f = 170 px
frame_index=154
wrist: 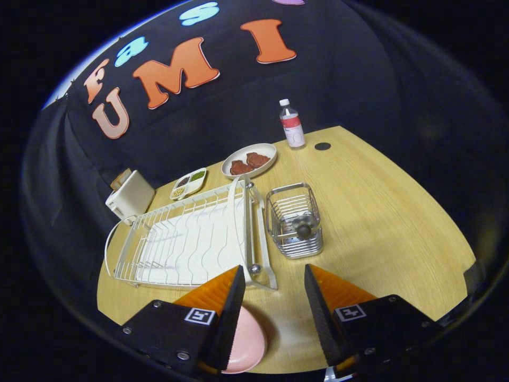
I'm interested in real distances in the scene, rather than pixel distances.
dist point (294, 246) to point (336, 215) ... 12.3 cm
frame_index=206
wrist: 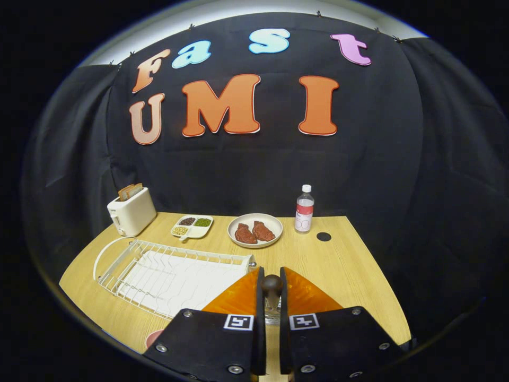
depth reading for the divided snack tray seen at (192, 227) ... 61.2 cm
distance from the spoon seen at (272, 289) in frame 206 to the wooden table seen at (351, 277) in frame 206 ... 38.8 cm
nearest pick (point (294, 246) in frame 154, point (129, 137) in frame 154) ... Point (294, 246) in frame 154
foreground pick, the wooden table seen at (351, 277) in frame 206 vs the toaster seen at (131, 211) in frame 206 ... The wooden table
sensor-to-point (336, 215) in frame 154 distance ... 30.1 cm
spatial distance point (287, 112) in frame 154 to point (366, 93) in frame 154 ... 40.8 cm
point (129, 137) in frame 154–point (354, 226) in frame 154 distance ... 98.1 cm
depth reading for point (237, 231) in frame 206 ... 58.3 cm
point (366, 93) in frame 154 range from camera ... 49.1 cm
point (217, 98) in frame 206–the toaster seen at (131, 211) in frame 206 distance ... 60.0 cm
